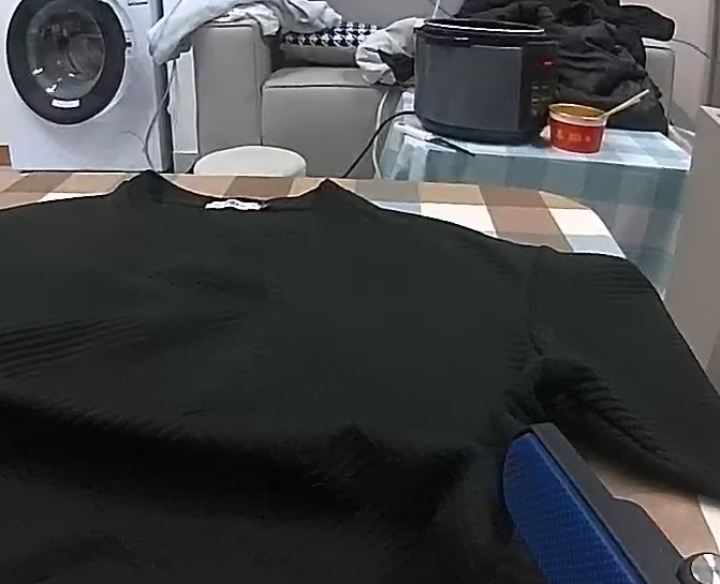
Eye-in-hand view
Q1. Nearer to camera: the dark cooker pot at x=481, y=78, or the white washing machine at x=84, y=46?
A1. dark cooker pot

Q2. Range to the checked tabletop at x=502, y=218, in mm? Just the number.
A2. 661

Q3. Tell me the distance between the camera and point x=111, y=437. In mm, please. Just the number.
A3. 299

Q4. Which one is more distant from the lens: point x=614, y=48 or point x=38, y=544?
A4. point x=614, y=48

Q5. please estimate depth for point x=369, y=406
In mm, please. Just the number.
A5. 348

